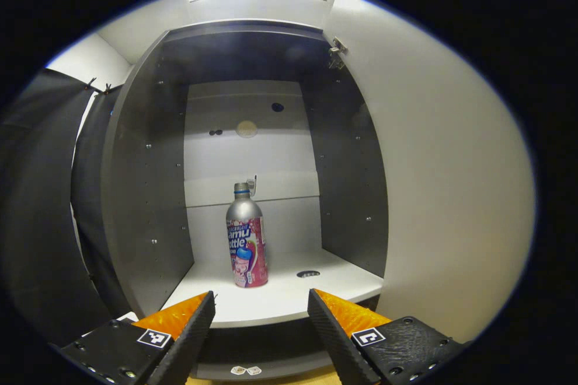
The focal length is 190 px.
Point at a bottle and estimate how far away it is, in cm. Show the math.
Location: (244, 219)
Endpoints: (228, 236), (263, 233)
Apparent span = √((263 - 228)² + (236 - 233)²) = 35 px
Real span ≈ 5.6 cm
Distance = focal length · real span / apparent span = 190 · 5.6 / 35 = 30.4 cm
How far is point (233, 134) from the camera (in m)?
0.444
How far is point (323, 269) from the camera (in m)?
0.335
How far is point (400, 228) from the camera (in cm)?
19.9
